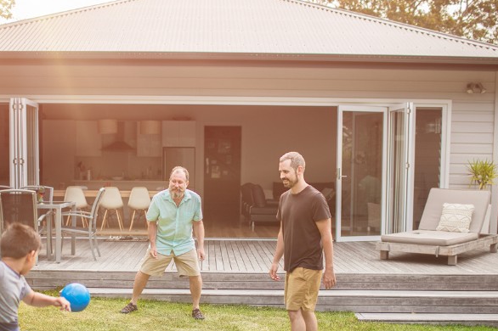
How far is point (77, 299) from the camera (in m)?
3.387
